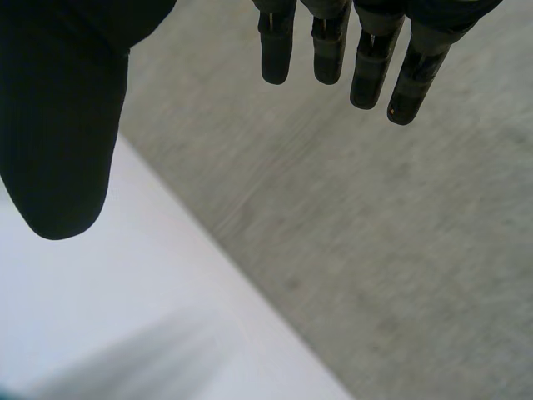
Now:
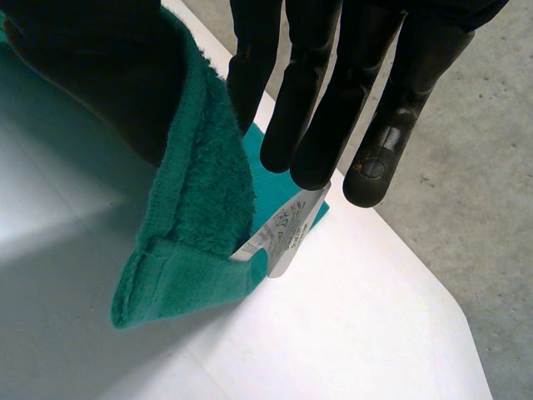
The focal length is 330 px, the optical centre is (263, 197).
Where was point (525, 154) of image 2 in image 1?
[460, 328]
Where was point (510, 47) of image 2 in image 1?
[429, 236]
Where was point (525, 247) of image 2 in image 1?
out of view
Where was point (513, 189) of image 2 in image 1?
[456, 361]
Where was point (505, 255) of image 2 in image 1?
out of view
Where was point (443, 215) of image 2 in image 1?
[398, 384]
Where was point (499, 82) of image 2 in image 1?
[426, 264]
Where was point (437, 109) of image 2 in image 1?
[379, 284]
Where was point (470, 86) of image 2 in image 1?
[403, 265]
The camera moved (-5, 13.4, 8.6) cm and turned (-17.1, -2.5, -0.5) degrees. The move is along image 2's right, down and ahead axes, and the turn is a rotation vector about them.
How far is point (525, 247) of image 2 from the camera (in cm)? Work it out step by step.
Same point in image 1: out of view, so can't triangulate
Estimated depth ≈ 58.4 cm
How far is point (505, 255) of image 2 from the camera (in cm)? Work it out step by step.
Same point in image 1: out of view, so can't triangulate
Estimated depth ≈ 59.9 cm
